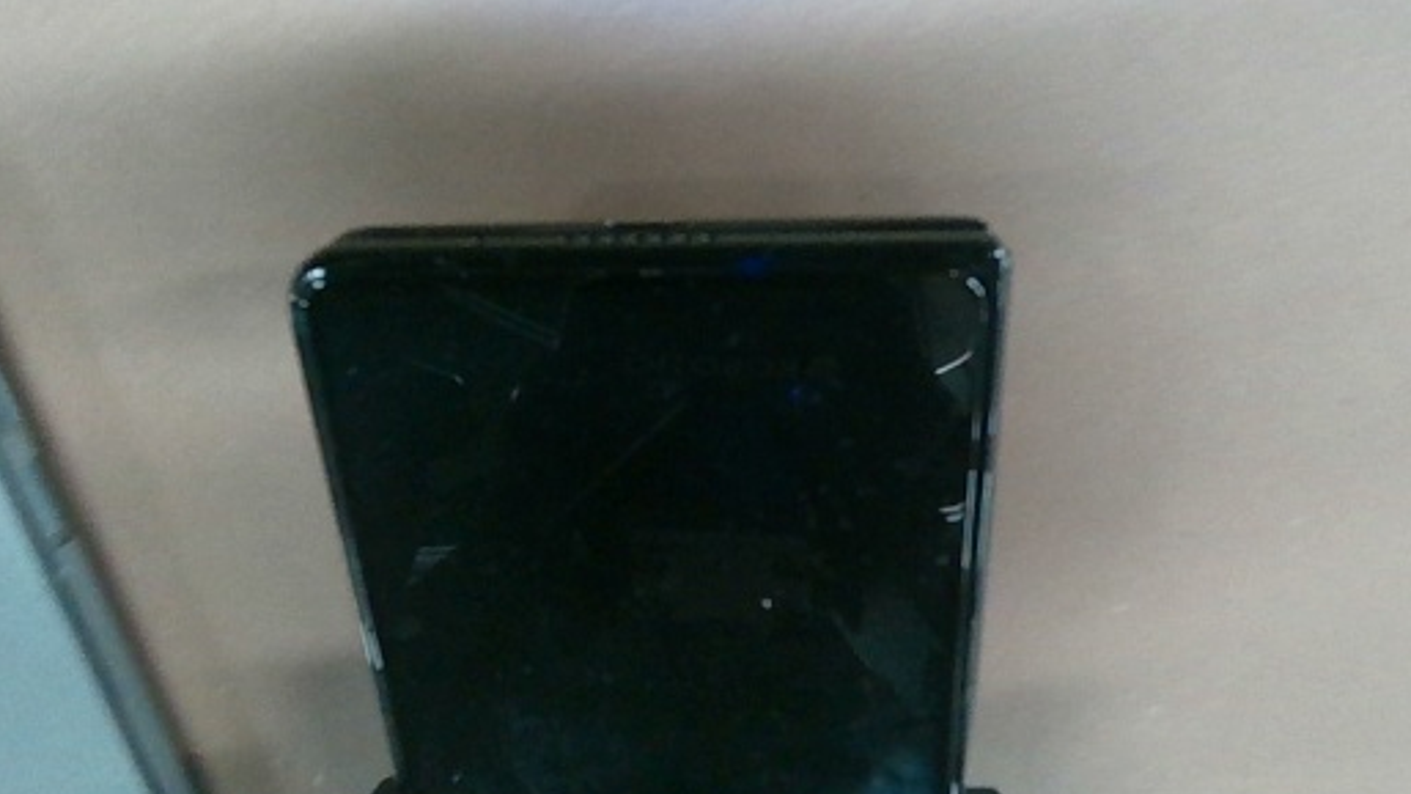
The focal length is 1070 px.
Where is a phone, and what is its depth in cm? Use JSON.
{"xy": [662, 468], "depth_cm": 11.3}
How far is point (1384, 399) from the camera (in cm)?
14.3
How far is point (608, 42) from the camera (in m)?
0.12
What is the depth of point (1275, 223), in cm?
13.4
